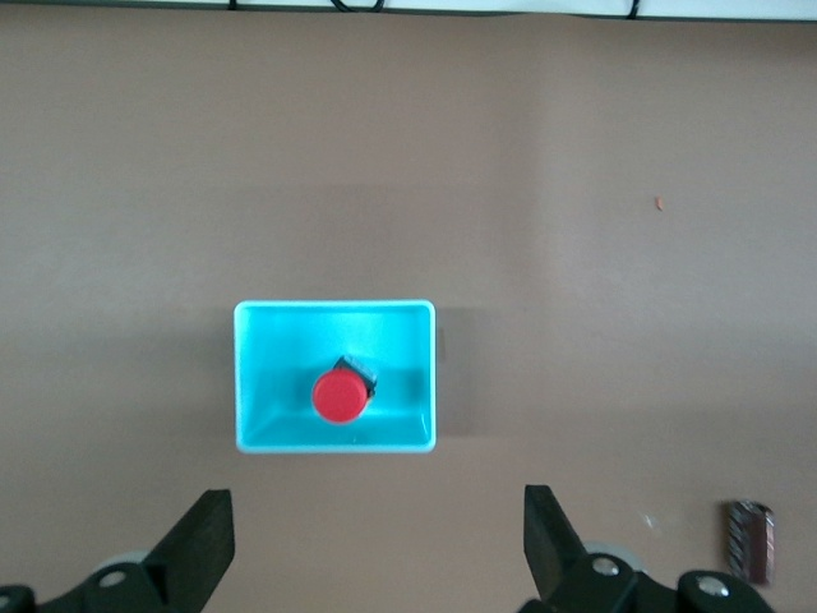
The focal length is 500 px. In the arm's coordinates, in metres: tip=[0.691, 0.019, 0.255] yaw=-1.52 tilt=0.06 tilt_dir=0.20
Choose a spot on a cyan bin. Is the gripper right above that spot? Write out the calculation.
Cyan bin: at (269, 385)
Spot straight below the gripper: (404, 376)
Offset right in the picture: about -0.111 m
Offset up in the picture: about -0.003 m
Picture right, in the arm's axes = (cos(yaw), sin(yaw)) = (cos(-1.52), sin(-1.52)) = (0.051, -0.999)
Picture up, in the arm's axes = (-sin(yaw), cos(yaw)) = (0.999, 0.051)
Move = offset right * picture right + offset up * picture up = -0.111 * (0.051, -0.999) + (-0.003) * (0.999, 0.051) = (-0.009, 0.111) m
Target = tip + move = (0.691, 0.019) + (-0.009, 0.111) = (0.682, 0.130) m
Length of the move = sqrt((-0.009)^2 + 0.111^2) = 0.111 m
Lined up (within 0.02 m)? 0.111 >= 0.02, so no
